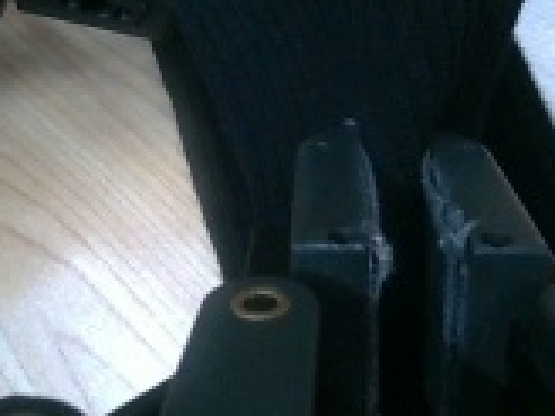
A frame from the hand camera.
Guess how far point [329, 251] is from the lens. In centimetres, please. The estimated depth of point [329, 251] from the camera is 7.9 cm.
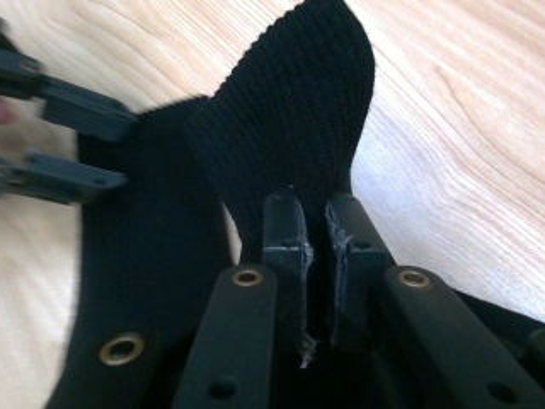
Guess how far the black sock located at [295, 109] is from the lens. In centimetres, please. The estimated depth of the black sock located at [295, 109] from the camera is 10.0 cm.
